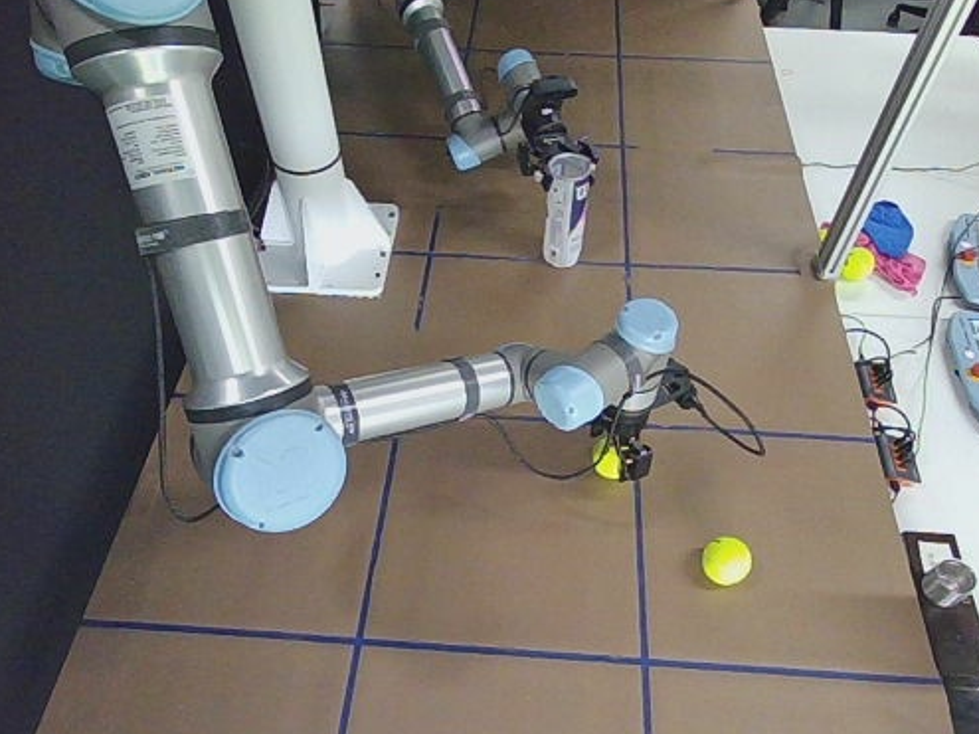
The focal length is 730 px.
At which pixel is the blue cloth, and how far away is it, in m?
(890, 230), 1.648 m
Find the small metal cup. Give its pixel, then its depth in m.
(952, 582), 1.084 m
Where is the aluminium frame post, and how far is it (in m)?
(954, 8), 1.019 m
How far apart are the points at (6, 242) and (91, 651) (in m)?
0.555
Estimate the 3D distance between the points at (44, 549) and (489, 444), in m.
0.694
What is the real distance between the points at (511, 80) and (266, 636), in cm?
108.3
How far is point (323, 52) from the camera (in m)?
1.151
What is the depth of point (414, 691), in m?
0.982
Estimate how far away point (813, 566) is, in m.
1.085
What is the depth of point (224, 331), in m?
0.630
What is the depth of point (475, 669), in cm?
99.8
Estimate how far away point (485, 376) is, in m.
0.930
